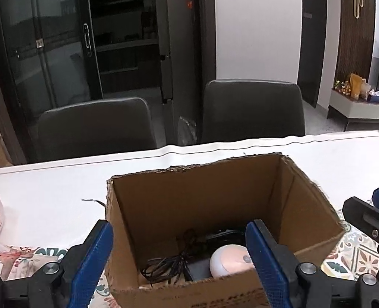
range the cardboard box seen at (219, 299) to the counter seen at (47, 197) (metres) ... 0.435
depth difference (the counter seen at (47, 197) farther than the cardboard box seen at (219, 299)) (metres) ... 0.253
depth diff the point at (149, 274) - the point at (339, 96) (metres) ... -1.854
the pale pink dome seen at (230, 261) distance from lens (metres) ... 0.263
